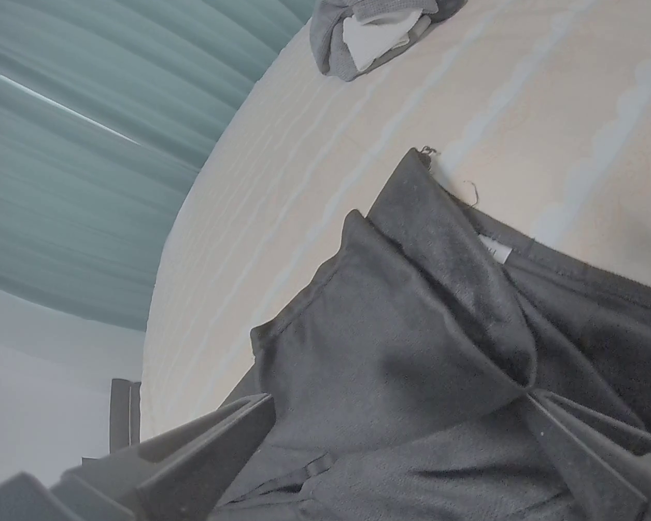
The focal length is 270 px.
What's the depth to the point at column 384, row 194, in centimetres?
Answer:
16.6 centimetres
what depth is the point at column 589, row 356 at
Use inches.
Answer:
2.4 inches
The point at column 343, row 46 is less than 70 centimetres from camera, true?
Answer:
yes
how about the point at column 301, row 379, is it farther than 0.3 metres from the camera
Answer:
no
